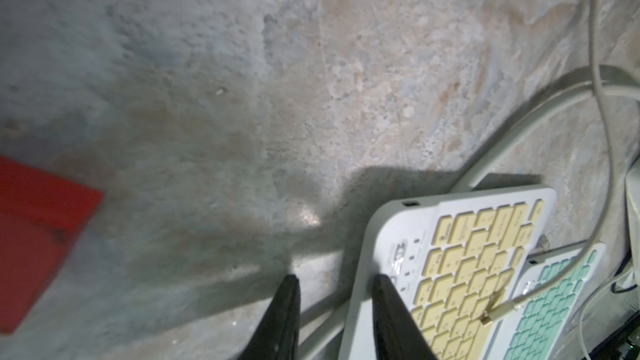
- Would you say the red block at pixel (x=56, y=220) is less than 8 inches from the gripper's fingertips?
- Yes.
